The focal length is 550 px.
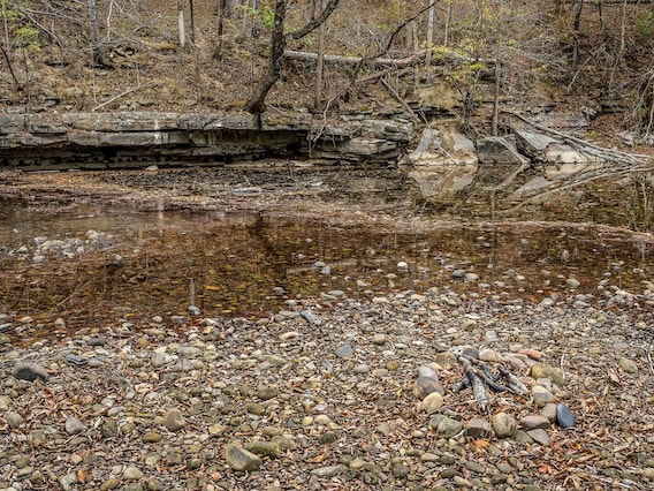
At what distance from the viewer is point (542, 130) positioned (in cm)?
2244

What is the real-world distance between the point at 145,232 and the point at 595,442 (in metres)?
7.95

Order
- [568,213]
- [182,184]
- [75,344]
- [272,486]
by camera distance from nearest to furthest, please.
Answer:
[272,486], [75,344], [568,213], [182,184]

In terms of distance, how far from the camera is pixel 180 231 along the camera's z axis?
9.68m

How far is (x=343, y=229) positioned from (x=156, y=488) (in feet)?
23.5

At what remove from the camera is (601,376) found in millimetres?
4224

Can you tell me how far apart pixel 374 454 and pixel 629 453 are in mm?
1553

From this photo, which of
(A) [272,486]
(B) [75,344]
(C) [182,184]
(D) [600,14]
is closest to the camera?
(A) [272,486]

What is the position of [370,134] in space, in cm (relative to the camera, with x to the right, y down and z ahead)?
(153, -392, 1934)

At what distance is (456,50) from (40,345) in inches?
820

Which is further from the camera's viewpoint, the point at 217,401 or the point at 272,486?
the point at 217,401

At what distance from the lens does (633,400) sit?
3.88 m

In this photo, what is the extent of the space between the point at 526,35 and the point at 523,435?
27.0 metres

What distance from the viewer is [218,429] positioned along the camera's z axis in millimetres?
3621

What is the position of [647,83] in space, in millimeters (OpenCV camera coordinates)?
(13599, -6860, 22901)

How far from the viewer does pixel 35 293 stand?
6.41 m

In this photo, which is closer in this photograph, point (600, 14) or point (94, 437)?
point (94, 437)

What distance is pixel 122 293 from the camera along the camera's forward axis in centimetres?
645

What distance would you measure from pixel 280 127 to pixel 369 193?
18.2ft

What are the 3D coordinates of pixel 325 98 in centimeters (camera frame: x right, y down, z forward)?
(-6, -546, 2043)

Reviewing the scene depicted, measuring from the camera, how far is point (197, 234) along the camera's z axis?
9.44 meters

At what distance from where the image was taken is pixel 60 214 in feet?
36.2
